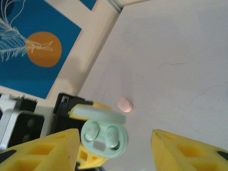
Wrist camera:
Question: For alignment with the case at (104, 137), how should the TCP move across and up or down in its own frame?
Answer: About 1.2 cm left and 4.9 cm down.

Question: How far to the side of the end effector does the small pink bud at (125, 104) lie?
Answer: Just about 3.6 cm right.

